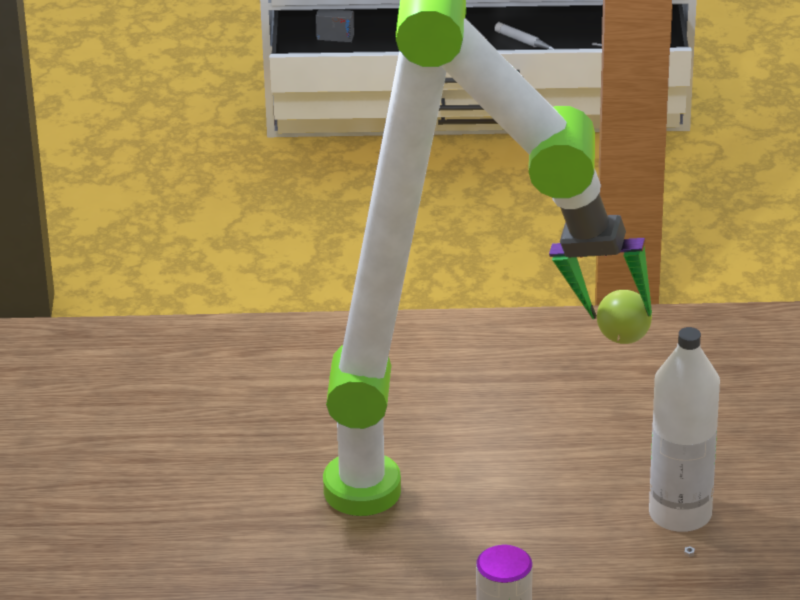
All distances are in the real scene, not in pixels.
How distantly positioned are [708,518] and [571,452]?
0.787 ft

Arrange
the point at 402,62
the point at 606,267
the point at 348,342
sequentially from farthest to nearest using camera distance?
the point at 606,267, the point at 348,342, the point at 402,62

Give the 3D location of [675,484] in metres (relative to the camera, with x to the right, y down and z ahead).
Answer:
(0.377, 0.253, 4.104)

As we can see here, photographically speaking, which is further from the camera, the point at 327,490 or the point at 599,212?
the point at 327,490

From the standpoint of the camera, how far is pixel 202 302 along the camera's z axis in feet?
18.59

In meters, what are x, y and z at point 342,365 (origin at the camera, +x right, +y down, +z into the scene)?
(-0.078, 0.089, 4.078)

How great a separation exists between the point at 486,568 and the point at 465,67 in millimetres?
669

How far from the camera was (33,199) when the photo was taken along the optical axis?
5458mm

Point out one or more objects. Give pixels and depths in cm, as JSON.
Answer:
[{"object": "bottle", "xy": [684, 437], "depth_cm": 405.3}]

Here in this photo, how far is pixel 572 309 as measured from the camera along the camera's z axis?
456.8cm

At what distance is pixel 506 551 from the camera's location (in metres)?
3.96

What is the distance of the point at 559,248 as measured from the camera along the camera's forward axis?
3.95m

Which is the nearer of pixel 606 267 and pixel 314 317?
pixel 314 317

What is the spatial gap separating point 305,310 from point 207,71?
34.48 inches

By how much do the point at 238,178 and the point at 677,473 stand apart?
6.846 ft

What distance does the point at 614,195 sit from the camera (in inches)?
214.31

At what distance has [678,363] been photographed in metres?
4.01

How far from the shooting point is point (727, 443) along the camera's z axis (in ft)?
14.12
